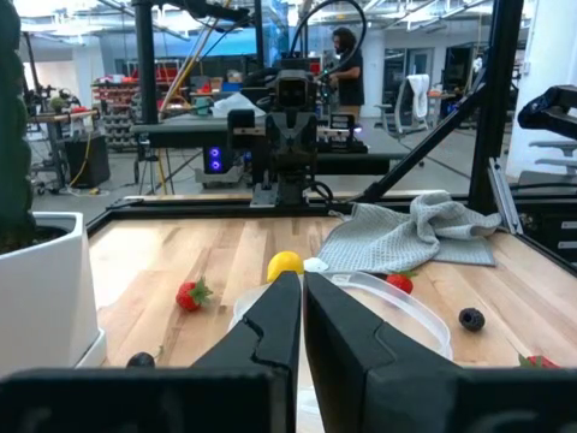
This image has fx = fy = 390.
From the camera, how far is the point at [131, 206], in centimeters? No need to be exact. Estimated at 83 cm.
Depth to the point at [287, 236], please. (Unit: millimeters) Maybe 678 mm.
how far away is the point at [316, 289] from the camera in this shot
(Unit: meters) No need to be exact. About 0.09 m.
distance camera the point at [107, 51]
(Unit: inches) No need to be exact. Roughly 181 in from the viewpoint.
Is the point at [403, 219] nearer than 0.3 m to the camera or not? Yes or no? no
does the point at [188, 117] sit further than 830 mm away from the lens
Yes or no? yes
